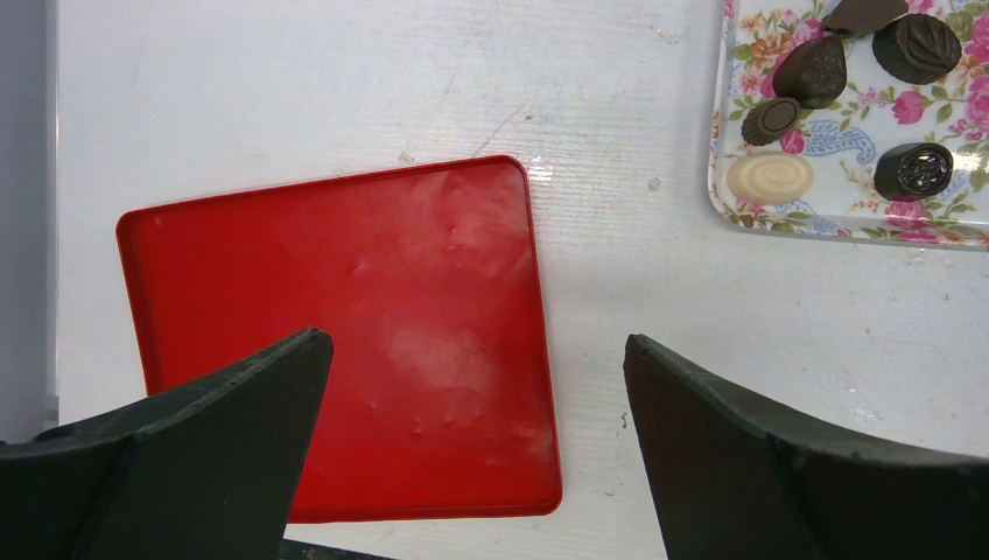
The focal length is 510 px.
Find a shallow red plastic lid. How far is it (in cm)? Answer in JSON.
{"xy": [383, 257], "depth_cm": 29.2}
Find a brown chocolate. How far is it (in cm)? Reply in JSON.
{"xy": [812, 72], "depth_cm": 23.4}
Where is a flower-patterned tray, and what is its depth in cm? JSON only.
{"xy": [888, 113], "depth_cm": 24.5}
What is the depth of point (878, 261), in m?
0.256
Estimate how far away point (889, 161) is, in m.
0.241
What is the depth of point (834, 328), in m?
0.262
